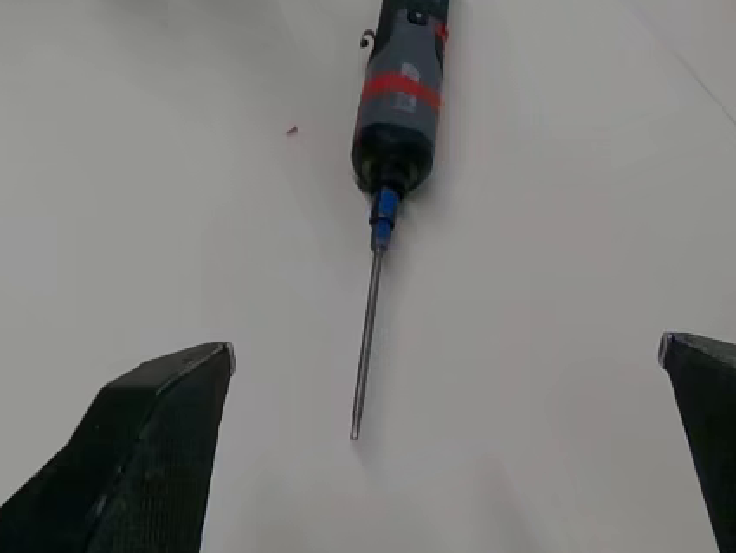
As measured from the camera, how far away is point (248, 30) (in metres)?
0.305

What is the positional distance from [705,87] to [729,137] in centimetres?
3.5

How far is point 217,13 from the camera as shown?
30.6cm

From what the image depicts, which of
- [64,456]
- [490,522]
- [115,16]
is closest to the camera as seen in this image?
[64,456]

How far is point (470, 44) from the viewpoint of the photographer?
1.107 ft

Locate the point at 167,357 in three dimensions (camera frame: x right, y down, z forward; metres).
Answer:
(-0.028, 0.011, 0.095)

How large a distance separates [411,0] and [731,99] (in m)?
0.197

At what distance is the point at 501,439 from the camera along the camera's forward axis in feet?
0.759

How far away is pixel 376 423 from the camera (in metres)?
0.225

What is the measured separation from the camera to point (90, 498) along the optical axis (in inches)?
2.40

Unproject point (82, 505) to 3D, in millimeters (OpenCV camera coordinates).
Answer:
(-26, 21, 60)

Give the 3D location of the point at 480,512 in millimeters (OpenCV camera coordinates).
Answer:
(37, 77, 217)

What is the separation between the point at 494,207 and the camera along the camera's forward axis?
28.8 centimetres

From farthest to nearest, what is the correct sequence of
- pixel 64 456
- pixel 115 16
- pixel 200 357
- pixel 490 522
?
pixel 115 16 > pixel 490 522 > pixel 200 357 > pixel 64 456

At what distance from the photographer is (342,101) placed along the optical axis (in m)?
0.295

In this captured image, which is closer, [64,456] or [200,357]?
[64,456]

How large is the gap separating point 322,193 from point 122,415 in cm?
20.3

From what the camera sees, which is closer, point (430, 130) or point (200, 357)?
point (200, 357)

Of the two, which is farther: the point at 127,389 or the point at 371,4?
the point at 371,4

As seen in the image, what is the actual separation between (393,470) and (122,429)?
160 millimetres

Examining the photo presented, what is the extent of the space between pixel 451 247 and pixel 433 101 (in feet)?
0.188

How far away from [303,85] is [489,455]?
0.565 ft

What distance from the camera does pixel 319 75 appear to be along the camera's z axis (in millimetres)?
301
